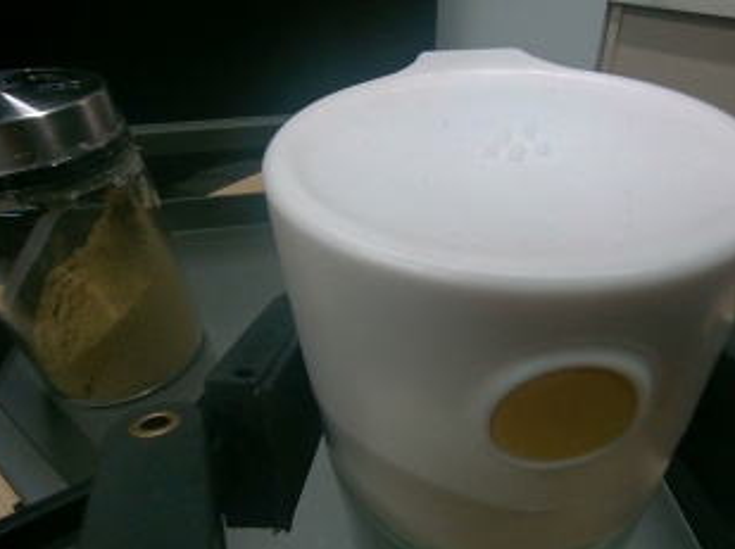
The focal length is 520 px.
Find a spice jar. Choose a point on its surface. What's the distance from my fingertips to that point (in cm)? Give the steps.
Where the fingertips would meet: at (482, 315), depth ~ 11.2 cm
Spice jar: at (48, 196), depth ~ 13.6 cm
Ahead = object depth - fingertip depth = 13.6 - 11.2 = 2.4 cm
Right of the fingertips ~ -11.3 cm
Down from the fingertips ~ -3.0 cm
Total distance = sqrt(ahead**2 + right**2 + down**2) = sqrt(2.4**2 + (-11.3)**2 + (-3.0)**2) = 11.9 cm
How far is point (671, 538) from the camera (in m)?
0.14
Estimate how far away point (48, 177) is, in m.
0.13
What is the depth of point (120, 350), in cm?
17.1
